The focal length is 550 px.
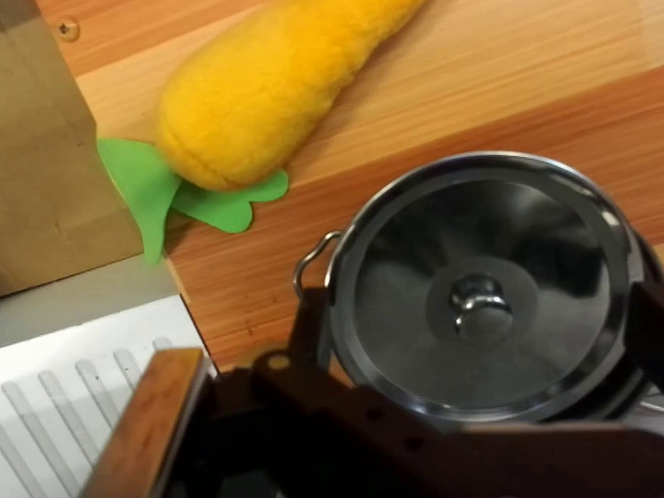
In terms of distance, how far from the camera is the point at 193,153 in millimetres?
165

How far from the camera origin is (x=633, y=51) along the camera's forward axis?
0.550 feet

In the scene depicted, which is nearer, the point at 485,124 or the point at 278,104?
the point at 278,104

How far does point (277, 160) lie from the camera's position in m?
0.173

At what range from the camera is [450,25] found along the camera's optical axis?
6.86 inches

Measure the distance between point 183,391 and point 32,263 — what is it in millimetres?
286

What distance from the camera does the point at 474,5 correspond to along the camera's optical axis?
17.1 centimetres

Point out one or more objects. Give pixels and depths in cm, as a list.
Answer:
- silver-grey lid (402,348): 17.6 cm

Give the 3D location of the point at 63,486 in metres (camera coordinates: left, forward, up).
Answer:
(0.121, 0.263, -0.108)

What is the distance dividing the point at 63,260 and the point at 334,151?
22.4cm

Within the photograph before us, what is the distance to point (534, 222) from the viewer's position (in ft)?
0.527

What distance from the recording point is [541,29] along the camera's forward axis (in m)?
0.170

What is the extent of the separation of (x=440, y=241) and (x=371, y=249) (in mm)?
22

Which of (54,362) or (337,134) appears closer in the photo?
(337,134)

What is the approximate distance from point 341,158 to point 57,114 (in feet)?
0.617

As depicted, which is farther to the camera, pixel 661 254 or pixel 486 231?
pixel 661 254

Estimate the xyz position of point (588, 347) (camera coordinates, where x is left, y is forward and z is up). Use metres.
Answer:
(-0.080, 0.164, -0.031)

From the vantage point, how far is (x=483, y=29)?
0.568 feet
